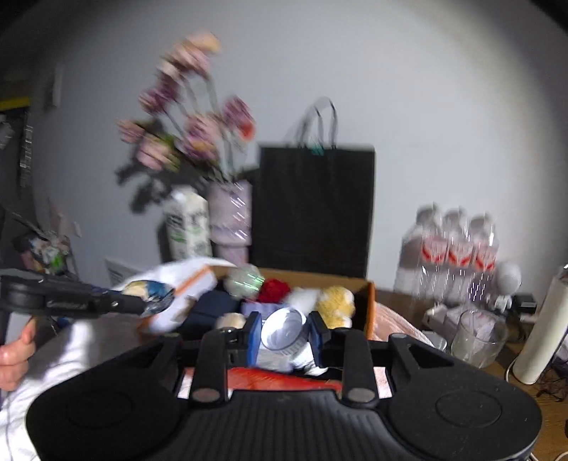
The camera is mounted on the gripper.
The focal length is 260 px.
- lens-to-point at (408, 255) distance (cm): 57
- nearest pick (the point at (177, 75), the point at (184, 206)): point at (177, 75)
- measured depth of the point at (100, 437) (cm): 3
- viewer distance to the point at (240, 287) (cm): 44
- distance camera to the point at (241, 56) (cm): 54
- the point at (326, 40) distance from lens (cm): 46
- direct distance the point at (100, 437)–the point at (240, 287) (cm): 41
